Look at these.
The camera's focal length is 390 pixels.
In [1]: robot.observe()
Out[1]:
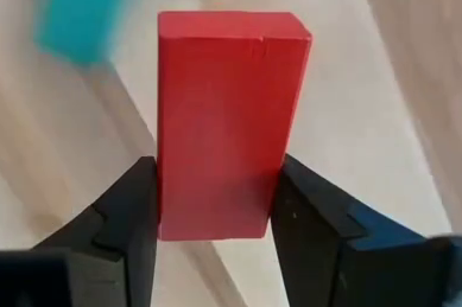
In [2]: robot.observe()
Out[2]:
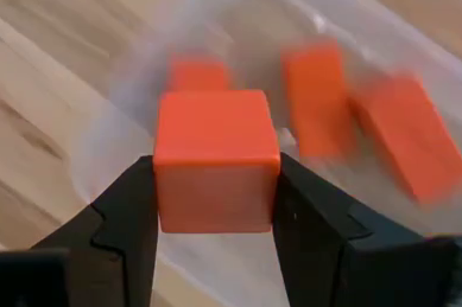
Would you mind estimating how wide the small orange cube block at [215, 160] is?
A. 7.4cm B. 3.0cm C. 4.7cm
B. 3.0cm
